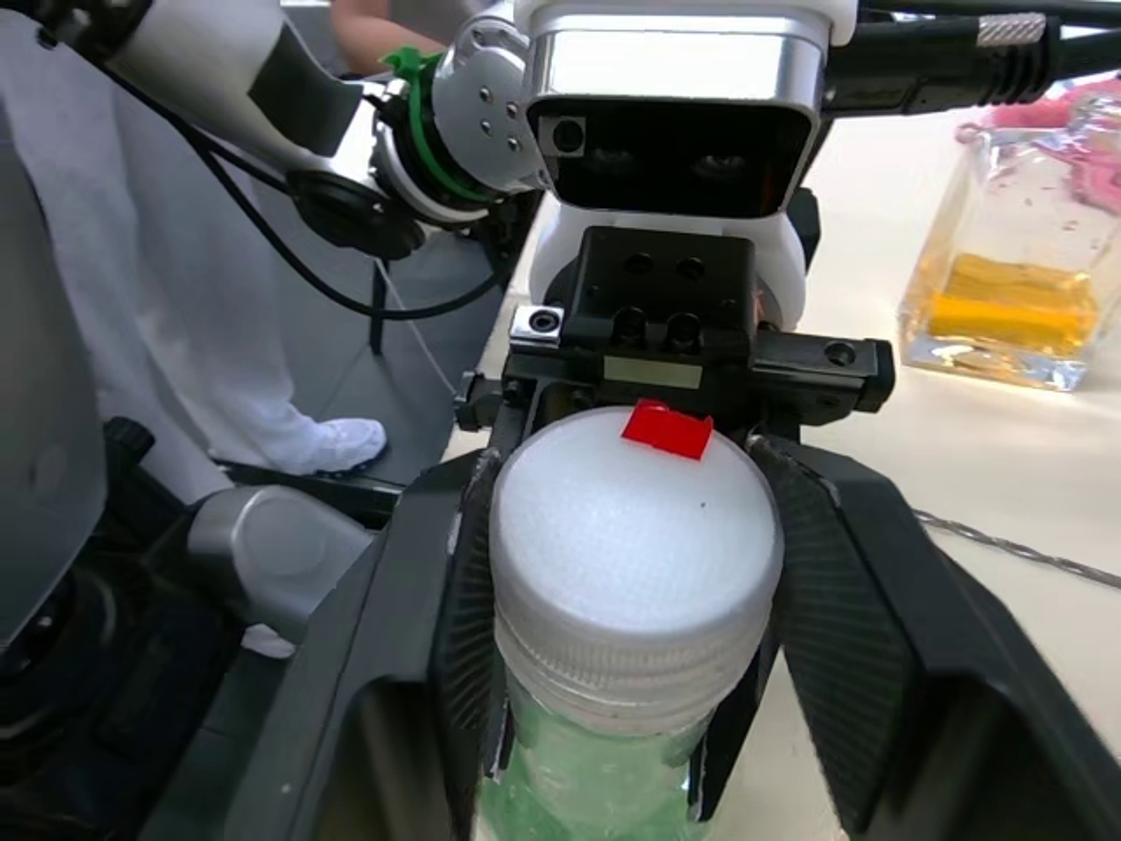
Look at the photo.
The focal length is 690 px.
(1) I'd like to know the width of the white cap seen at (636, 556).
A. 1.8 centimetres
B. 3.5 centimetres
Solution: B
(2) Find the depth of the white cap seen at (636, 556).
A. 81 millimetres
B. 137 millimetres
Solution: A
